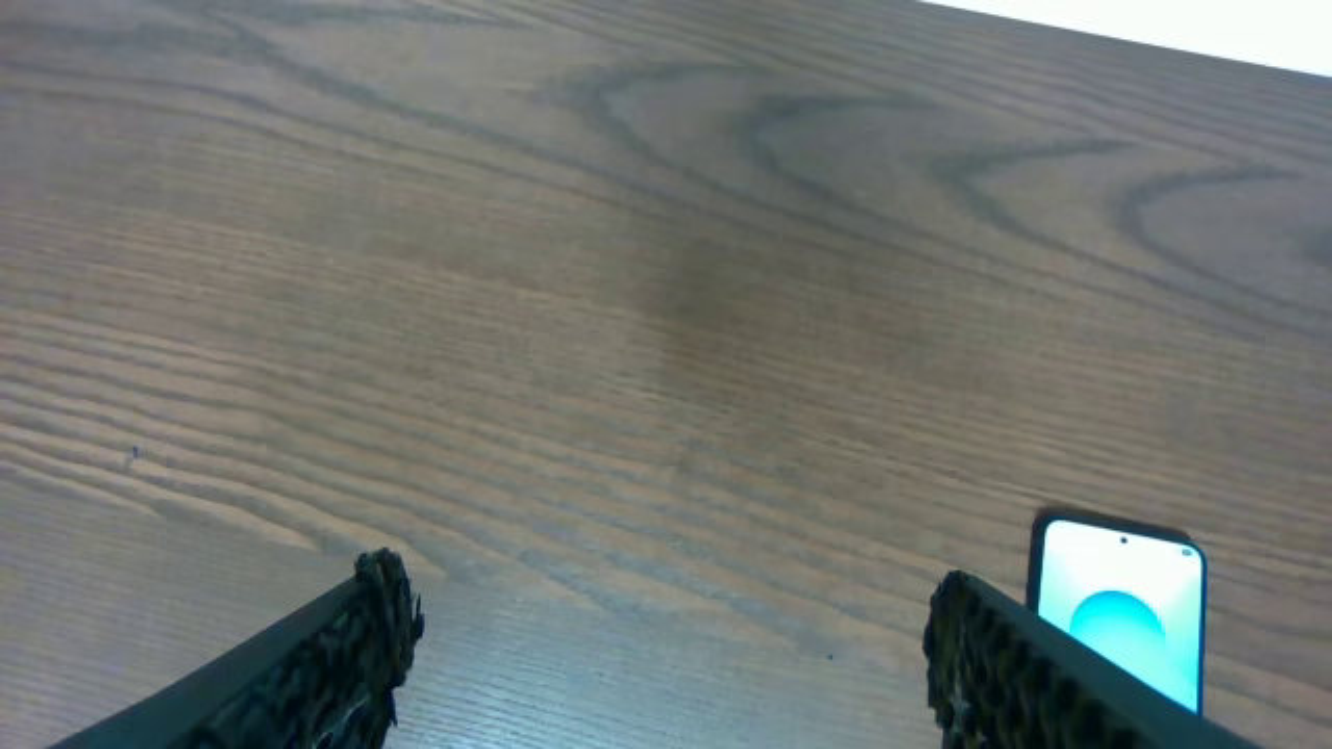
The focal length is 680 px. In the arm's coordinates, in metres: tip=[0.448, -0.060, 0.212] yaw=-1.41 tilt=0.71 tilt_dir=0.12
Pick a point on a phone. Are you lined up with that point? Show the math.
Phone: pixel (1116, 571)
Spot straight below the gripper: (648, 569)
Error right in the image ≈ 0.210 m
Error up in the image ≈ 0.000 m
Image right, in the arm's axes = (cos(yaw), sin(yaw)) = (cos(-1.41), sin(-1.41)) = (0.160, -0.987)
Image up, in the arm's axes = (-sin(yaw), cos(yaw)) = (0.987, 0.160)
Move = error right × image right + error up × image up = 0.210 × (0.160, -0.987) + 0.000 × (0.987, 0.160) = (0.034, -0.207) m
New position = tip + move = (0.448, -0.060) + (0.034, -0.207) = (0.482, -0.267) m
Length of the move = √(0.034² + (-0.207)²) = 0.210 m
Lined up (within 0.02 m)? 0.210 ≥ 0.02, so no
